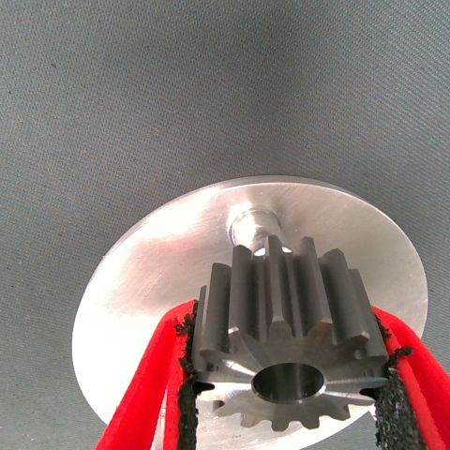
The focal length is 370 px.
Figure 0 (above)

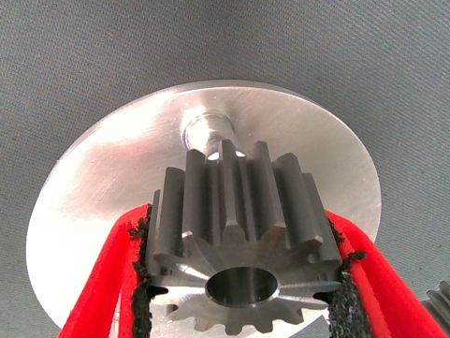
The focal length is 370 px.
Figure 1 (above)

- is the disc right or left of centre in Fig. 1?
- left
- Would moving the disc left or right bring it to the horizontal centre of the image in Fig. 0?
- right
